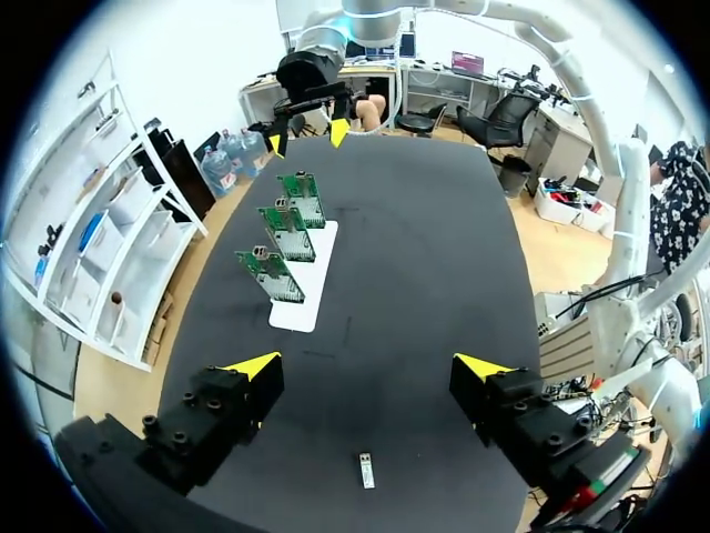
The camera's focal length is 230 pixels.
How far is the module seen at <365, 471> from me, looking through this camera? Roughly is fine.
Approx. 9 inches.

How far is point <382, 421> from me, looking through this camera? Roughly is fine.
Approx. 11 inches.

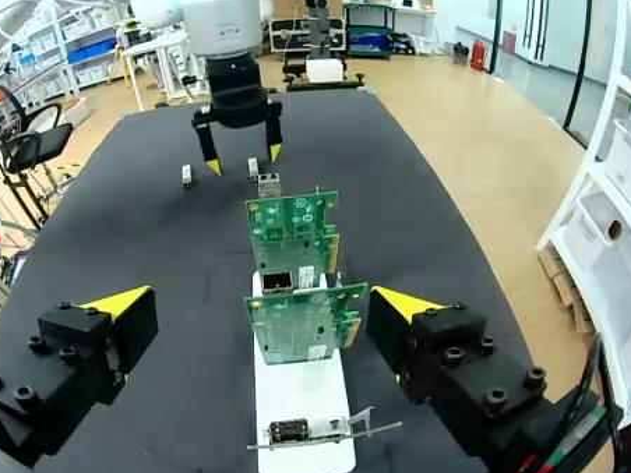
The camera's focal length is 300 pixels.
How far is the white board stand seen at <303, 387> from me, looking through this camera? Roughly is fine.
Approx. 9 inches.

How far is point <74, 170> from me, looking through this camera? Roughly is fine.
Approx. 66 inches.

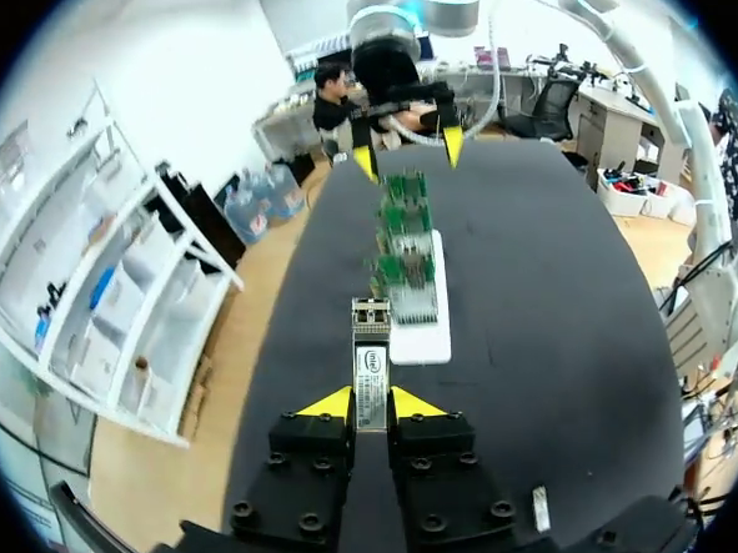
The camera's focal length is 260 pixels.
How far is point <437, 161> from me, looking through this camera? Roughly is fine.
Approx. 25 inches.

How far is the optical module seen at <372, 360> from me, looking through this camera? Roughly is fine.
Approx. 4 inches.

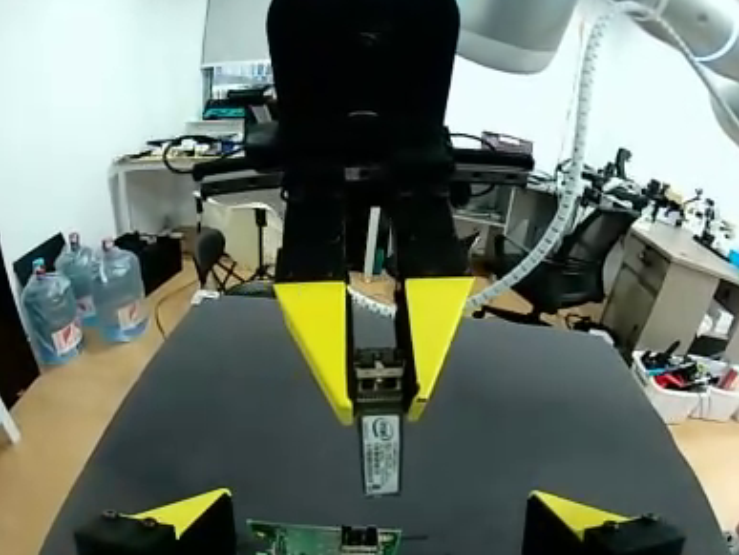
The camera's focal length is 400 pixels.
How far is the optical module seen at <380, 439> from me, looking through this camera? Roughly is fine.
Approx. 5 inches.

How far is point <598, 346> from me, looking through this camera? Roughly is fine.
Approx. 23 inches.

